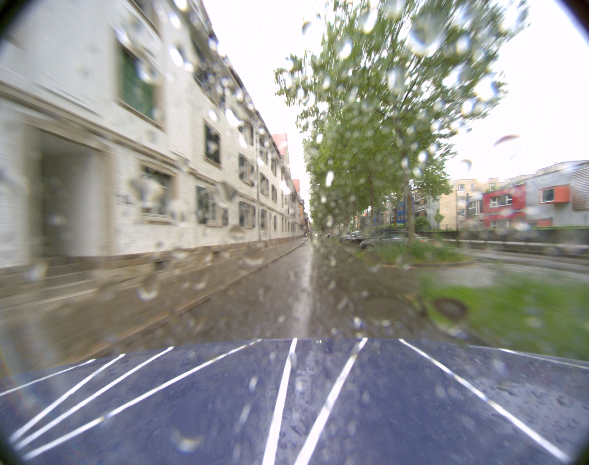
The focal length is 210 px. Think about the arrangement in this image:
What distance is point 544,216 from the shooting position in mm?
24507

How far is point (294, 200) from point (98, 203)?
130 ft

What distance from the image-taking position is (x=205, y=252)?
28.8 ft

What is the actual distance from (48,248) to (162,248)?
7.89 ft

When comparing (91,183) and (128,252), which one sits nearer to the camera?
(91,183)

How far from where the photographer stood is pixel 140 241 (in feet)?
19.0

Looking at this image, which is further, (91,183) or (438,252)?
(438,252)

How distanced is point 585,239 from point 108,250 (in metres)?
18.0

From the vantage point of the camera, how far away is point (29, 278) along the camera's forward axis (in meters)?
3.62

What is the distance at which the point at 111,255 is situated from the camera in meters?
5.00

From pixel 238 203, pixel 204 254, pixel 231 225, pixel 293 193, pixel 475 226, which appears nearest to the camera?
pixel 204 254

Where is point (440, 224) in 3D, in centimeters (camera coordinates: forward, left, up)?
(4275, -2986, 214)

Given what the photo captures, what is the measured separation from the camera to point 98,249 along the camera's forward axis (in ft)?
15.9

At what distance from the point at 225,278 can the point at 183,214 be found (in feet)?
10.00

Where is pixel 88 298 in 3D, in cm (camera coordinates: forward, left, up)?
(461, 461, -141)

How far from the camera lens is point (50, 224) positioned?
16.9 feet

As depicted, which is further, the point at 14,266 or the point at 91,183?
the point at 91,183

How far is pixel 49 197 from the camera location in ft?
16.8

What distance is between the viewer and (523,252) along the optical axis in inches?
456

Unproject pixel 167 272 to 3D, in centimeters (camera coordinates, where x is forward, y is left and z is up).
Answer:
(672, 415, -121)

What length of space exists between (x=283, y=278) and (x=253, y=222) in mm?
7760

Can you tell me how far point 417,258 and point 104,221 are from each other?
10495mm

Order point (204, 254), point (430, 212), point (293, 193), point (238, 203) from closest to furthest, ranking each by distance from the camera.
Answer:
point (204, 254)
point (238, 203)
point (293, 193)
point (430, 212)
